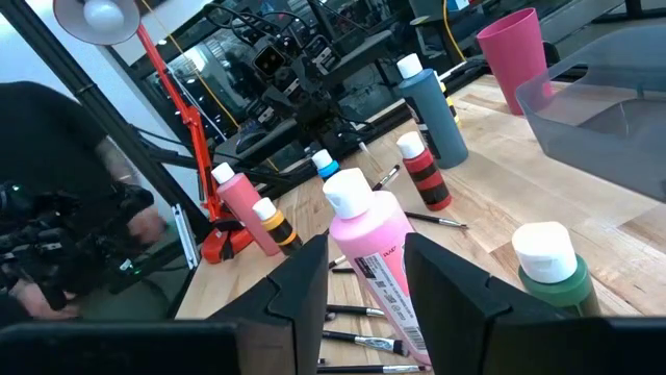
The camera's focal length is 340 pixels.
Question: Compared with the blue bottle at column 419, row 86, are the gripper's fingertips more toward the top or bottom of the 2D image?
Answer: bottom

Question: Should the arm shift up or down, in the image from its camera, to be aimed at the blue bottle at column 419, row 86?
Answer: up

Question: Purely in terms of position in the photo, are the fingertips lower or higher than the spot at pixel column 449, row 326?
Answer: higher

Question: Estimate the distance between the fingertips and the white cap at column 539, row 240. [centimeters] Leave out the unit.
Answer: 11.5

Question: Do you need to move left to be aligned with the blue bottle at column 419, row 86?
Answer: no

